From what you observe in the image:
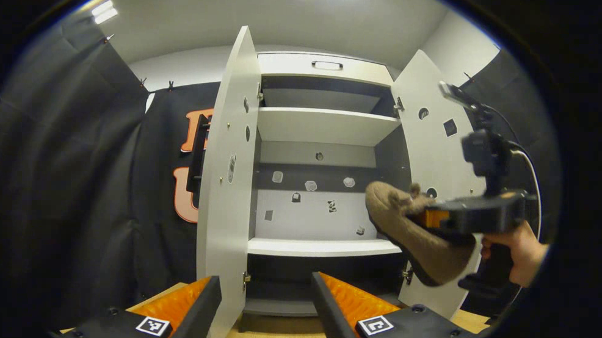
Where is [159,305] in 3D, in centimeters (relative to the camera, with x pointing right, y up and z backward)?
(-8.0, -9.1, -6.5)

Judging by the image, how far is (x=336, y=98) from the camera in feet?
2.483

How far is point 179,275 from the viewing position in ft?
2.444

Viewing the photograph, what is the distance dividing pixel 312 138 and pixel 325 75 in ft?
0.917

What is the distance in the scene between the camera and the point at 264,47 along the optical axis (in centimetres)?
174.5

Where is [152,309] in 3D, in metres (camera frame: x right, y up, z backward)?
(-0.081, -0.090, -0.058)

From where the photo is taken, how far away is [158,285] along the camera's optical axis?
631 mm

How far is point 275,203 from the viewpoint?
0.713 metres

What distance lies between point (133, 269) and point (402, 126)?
1.361 meters

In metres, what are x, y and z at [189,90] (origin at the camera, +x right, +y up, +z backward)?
(-0.724, 0.642, -1.086)

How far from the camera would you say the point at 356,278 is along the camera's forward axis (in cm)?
62.4

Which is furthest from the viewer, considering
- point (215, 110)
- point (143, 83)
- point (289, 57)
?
point (143, 83)

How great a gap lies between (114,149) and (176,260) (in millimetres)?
750

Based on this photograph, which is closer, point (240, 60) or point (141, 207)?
point (240, 60)

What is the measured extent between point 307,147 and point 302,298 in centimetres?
60.7

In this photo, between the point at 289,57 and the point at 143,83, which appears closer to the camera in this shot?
the point at 289,57

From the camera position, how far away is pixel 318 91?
0.717 metres

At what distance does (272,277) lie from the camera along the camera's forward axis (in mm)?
613

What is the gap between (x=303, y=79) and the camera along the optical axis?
2.086ft

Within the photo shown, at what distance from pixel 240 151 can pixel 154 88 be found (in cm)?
141.9

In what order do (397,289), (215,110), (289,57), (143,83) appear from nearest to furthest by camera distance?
1. (215,110)
2. (397,289)
3. (289,57)
4. (143,83)

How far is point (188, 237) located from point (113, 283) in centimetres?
50.3
